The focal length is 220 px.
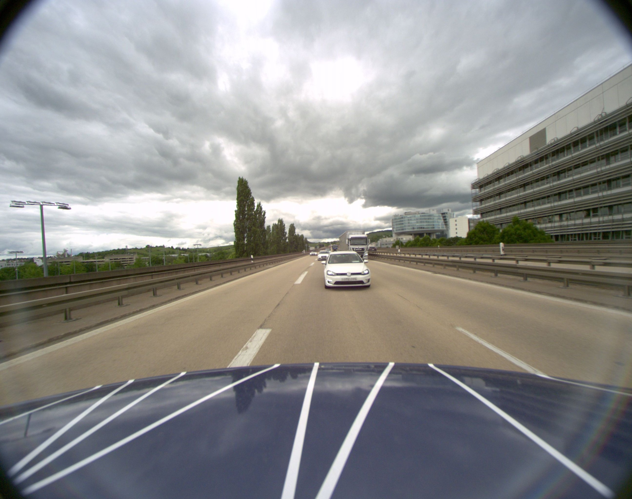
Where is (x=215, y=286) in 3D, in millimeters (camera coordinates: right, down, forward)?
(-4879, 1649, 10632)

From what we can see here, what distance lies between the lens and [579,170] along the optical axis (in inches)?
1855

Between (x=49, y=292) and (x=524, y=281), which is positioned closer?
(x=49, y=292)

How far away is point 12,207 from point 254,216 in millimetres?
34842

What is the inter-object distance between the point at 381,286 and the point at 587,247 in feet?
68.6

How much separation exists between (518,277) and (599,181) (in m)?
49.7

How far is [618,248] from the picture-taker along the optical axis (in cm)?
1610

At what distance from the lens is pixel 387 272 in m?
14.8

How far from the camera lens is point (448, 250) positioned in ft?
126

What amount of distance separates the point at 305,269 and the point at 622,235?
52773 millimetres

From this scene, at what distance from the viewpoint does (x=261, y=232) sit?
6095cm

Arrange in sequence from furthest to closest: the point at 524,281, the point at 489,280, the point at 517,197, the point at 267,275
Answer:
the point at 517,197, the point at 267,275, the point at 489,280, the point at 524,281

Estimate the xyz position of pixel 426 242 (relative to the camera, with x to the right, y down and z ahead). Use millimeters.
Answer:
(34149, -2886, 69691)

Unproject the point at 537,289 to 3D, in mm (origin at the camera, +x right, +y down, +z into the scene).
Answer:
(7256, 1251, 7327)

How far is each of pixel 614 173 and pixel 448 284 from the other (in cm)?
5077

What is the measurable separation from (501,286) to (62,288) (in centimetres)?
1385

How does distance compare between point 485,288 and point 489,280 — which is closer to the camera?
point 485,288

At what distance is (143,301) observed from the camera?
7.86 m

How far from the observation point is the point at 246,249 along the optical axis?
51028 mm

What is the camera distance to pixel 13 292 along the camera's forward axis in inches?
193

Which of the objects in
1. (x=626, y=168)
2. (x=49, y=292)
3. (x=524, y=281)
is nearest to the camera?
(x=49, y=292)

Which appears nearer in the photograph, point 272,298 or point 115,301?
point 115,301

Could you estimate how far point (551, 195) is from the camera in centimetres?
4719
